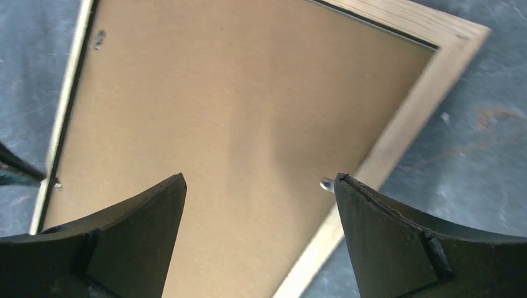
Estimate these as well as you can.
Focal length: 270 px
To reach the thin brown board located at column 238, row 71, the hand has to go left.
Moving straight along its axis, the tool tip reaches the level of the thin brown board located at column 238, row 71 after 4.2 in.
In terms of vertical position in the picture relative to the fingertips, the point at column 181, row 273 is further down.
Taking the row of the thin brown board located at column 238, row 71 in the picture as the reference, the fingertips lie below it.
